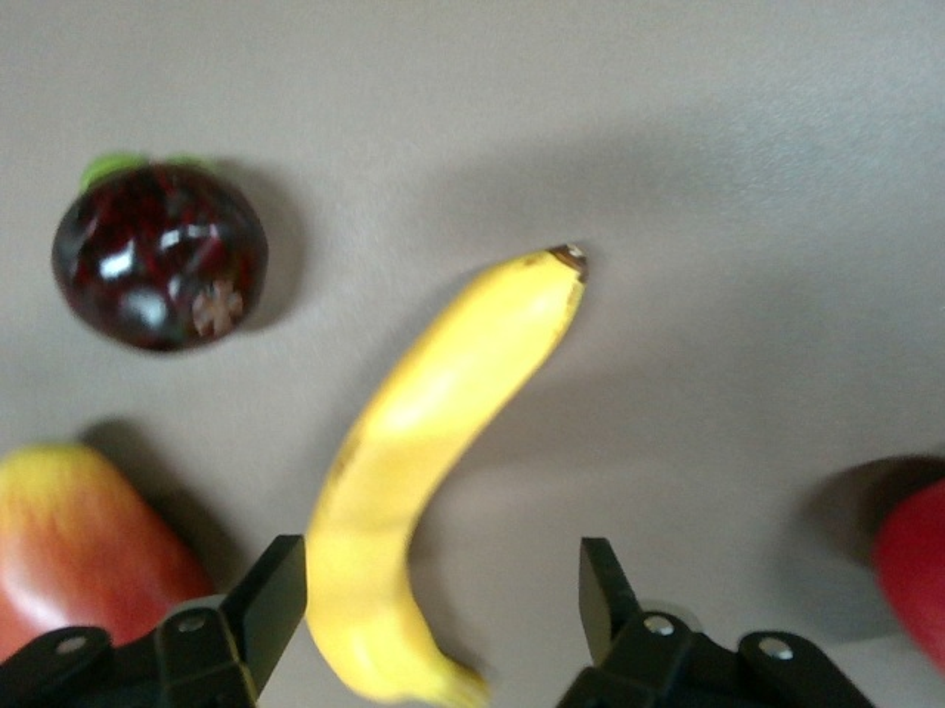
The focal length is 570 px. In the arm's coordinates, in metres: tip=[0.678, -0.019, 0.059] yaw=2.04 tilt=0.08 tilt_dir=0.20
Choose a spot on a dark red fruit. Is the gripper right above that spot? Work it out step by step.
Dark red fruit: pixel (158, 251)
Spot straight below the gripper: (455, 488)
Offset right in the picture ≈ -0.078 m
Offset up in the picture ≈ 0.093 m
Picture right, in the arm's axes = (cos(yaw), sin(yaw)) = (cos(2.04), sin(2.04)) = (-0.452, 0.892)
Picture up, in the arm's axes = (-sin(yaw), cos(yaw)) = (-0.892, -0.452)
Move = offset right × picture right + offset up × picture up = -0.078 × (-0.452, 0.892) + 0.093 × (-0.892, -0.452) = (-0.048, -0.112) m
Target = tip + move = (0.678, -0.019) + (-0.048, -0.112) = (0.630, -0.131) m
Distance to move = √((-0.048)² + (-0.112)²) = 0.122 m
Lined up (within 0.02 m)? 0.122 ≥ 0.02, so no
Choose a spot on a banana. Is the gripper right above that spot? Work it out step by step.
Banana: pixel (493, 335)
Spot straight below the gripper: (455, 488)
Offset right in the picture ≈ 0.016 m
Offset up in the picture ≈ 0.066 m
Picture right, in the arm's axes = (cos(yaw), sin(yaw)) = (cos(2.04), sin(2.04)) = (-0.452, 0.892)
Picture up, in the arm's axes = (-sin(yaw), cos(yaw)) = (-0.892, -0.452)
Move = offset right × picture right + offset up × picture up = 0.016 × (-0.452, 0.892) + 0.066 × (-0.892, -0.452) = (-0.066, -0.016) m
Target = tip + move = (0.678, -0.019) + (-0.066, -0.016) = (0.612, -0.035) m
Distance to move = √((-0.066)² + (-0.016)²) = 0.068 m
Lined up (within 0.02 m)? 0.068 ≥ 0.02, so no
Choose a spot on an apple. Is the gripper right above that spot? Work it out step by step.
Apple: pixel (90, 556)
Spot straight below the gripper: (455, 488)
Offset right in the picture ≈ -0.118 m
Offset up in the picture ≈ -0.005 m
Picture right, in the arm's axes = (cos(yaw), sin(yaw)) = (cos(2.04), sin(2.04)) = (-0.452, 0.892)
Picture up, in the arm's axes = (-sin(yaw), cos(yaw)) = (-0.892, -0.452)
Move = offset right × picture right + offset up × picture up = -0.118 × (-0.452, 0.892) + (-0.005) × (-0.892, -0.452) = (0.058, -0.103) m
Target = tip + move = (0.678, -0.019) + (0.058, -0.103) = (0.736, -0.122) m
Distance to move = √(0.058² + (-0.103)²) = 0.118 m
Lined up (within 0.02 m)? 0.118 ≥ 0.02, so no
